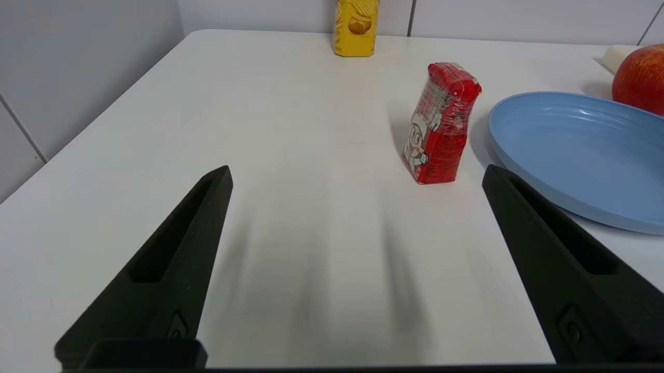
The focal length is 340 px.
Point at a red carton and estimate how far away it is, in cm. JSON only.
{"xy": [434, 145], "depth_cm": 25.5}
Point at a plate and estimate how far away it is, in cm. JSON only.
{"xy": [579, 143], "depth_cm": 33.6}
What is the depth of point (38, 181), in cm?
27.4
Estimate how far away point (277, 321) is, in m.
0.190
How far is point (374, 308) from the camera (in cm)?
19.8
